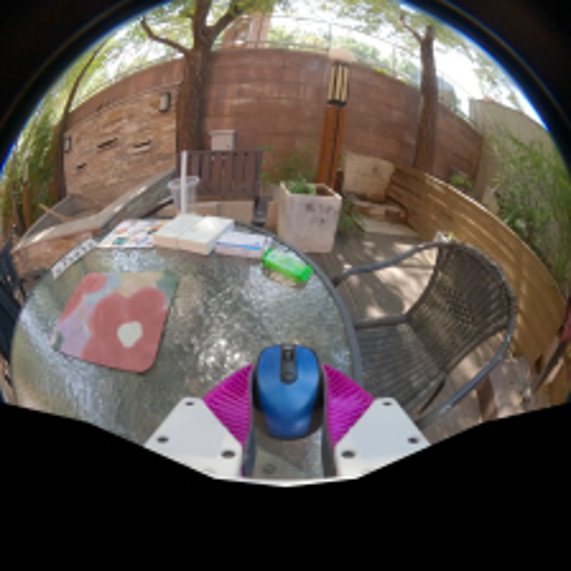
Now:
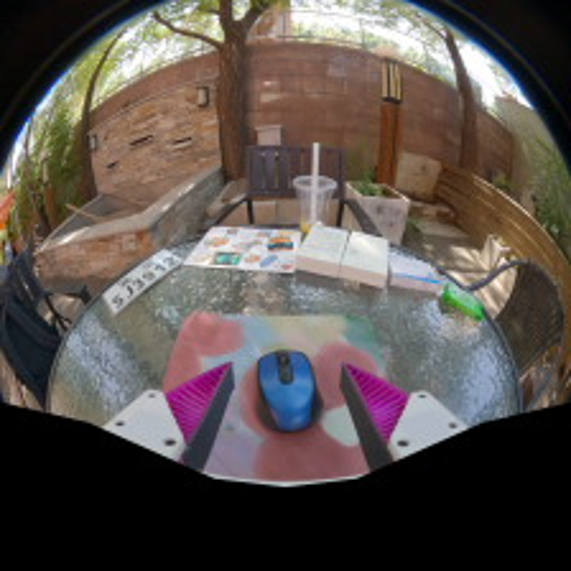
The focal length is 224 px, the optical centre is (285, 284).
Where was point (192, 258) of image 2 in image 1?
[103, 242]
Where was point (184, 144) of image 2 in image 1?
[144, 147]
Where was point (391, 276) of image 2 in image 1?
[216, 245]
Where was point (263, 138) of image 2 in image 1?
[216, 143]
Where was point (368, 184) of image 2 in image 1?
[302, 184]
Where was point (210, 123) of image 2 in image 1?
[168, 128]
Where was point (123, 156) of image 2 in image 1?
[91, 159]
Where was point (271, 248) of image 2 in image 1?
[149, 232]
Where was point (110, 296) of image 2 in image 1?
[55, 269]
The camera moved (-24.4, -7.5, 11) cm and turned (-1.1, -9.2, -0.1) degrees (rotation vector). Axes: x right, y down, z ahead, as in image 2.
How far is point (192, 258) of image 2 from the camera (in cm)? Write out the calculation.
In image 1: (103, 242)
Lens distortion: too large to triangulate
Estimated depth: about 40.7 cm
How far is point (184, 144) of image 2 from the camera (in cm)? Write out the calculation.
In image 1: (144, 147)
Lens distortion: too large to triangulate
Estimated depth: about 236.5 cm
